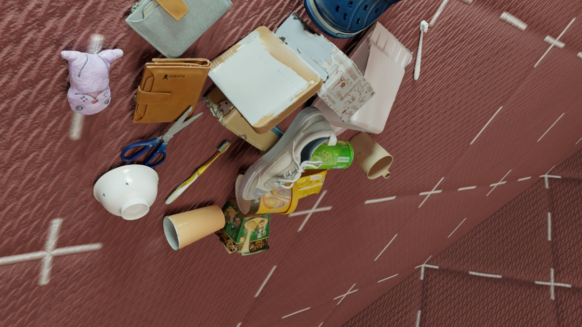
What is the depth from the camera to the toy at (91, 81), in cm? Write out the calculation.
Edges: (90, 53), (90, 114)
True span across the view ≈ 8.8 cm
Apparent span = 114 − 53 = 61 px
Focal length ≈ 420 px
Depth = focal length × true span ÷ apparent span = 420 × 8.8 ÷ 61 = 60.6 cm
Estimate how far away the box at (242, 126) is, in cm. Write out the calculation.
Edges: (206, 94), (275, 144)
True span across the view ≈ 16.1 cm
Apparent span = √((275 − 206)² + (144 − 94)²) = 85 px
Depth = focal length × true span ÷ apparent span = 420 × 16.1 ÷ 85 = 79.6 cm
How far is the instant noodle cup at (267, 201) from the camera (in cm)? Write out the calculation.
Edges: (234, 193), (298, 193)
True span across the view ≈ 14.7 cm
Apparent span = 298 − 234 = 64 px
Depth = focal length × true span ÷ apparent span = 420 × 14.7 ÷ 64 = 96.5 cm
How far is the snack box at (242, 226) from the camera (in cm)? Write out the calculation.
Edges: (233, 198), (233, 252)
True span across the view ≈ 13.4 cm
Apparent span = 252 − 198 = 54 px
Depth = focal length × true span ÷ apparent span = 420 × 13.4 ÷ 54 = 104.2 cm
